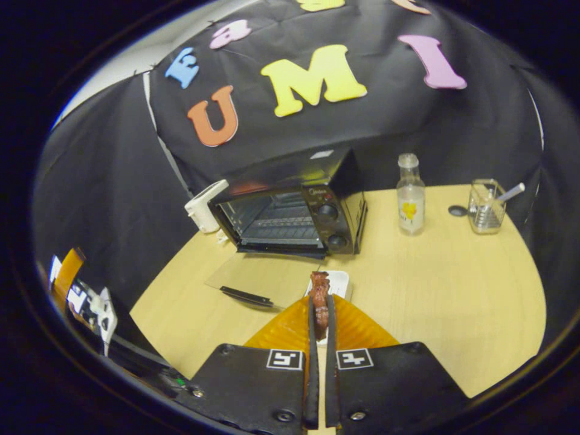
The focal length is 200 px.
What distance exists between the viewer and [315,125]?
62.5 cm

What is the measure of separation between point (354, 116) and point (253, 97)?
0.420 meters

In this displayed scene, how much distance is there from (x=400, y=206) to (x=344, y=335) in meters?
0.352

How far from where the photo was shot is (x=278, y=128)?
0.691 meters

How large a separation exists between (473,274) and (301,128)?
723mm

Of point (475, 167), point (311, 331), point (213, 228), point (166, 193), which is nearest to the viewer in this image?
point (311, 331)

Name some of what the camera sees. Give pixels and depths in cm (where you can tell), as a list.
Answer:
- table (443, 302): 20.8 cm
- oven (292, 211): 60.7 cm
- small white dish (341, 283)

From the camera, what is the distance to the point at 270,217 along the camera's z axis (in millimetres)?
615

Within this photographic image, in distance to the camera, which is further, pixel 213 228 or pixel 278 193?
pixel 213 228

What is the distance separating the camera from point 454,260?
260 millimetres

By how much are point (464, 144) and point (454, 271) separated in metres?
0.515

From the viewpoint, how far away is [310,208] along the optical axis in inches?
13.62

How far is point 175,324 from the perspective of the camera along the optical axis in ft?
1.272

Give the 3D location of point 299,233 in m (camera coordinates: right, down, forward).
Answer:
(0.025, 0.047, 0.501)

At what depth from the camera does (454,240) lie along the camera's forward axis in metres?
0.298

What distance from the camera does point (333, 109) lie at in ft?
1.839

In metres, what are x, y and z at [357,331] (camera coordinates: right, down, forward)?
(0.035, 0.071, 0.084)

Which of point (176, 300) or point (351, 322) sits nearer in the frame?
point (351, 322)
